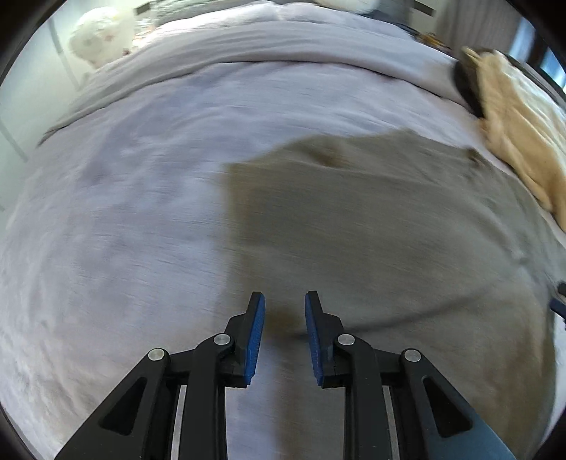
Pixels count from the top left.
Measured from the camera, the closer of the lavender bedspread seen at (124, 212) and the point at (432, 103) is the lavender bedspread seen at (124, 212).
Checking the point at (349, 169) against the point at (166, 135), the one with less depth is the point at (349, 169).
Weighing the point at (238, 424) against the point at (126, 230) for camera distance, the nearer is the point at (238, 424).
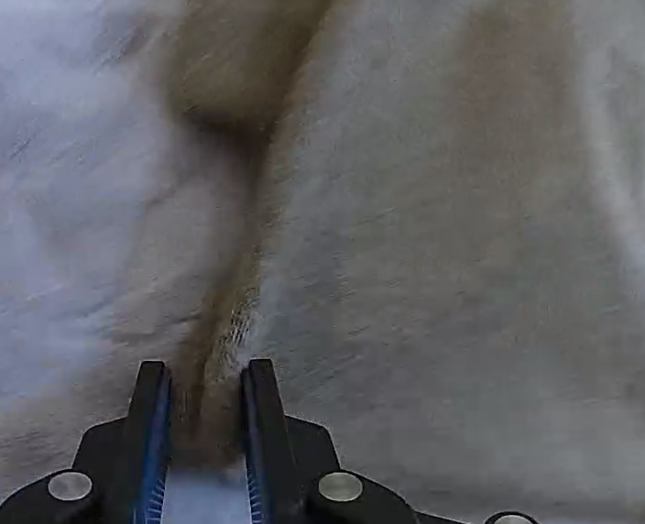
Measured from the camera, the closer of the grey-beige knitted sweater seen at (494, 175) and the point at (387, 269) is the point at (387, 269).
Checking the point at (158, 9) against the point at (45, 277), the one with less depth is the point at (45, 277).
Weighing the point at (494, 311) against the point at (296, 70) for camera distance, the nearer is the point at (296, 70).
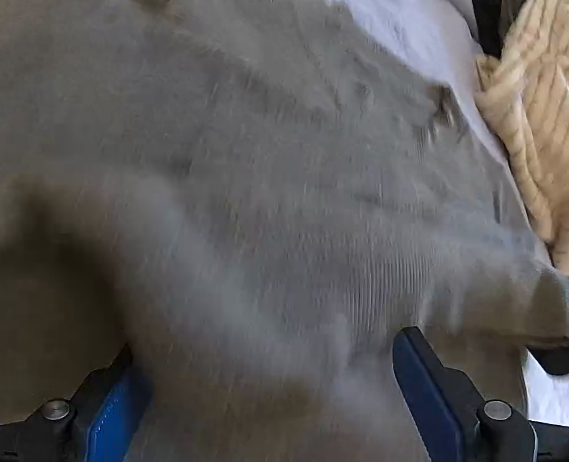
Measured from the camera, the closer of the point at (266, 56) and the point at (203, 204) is the point at (203, 204).
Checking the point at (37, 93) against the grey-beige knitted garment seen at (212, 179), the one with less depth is the point at (37, 93).
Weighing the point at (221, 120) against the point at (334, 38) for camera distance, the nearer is the point at (221, 120).
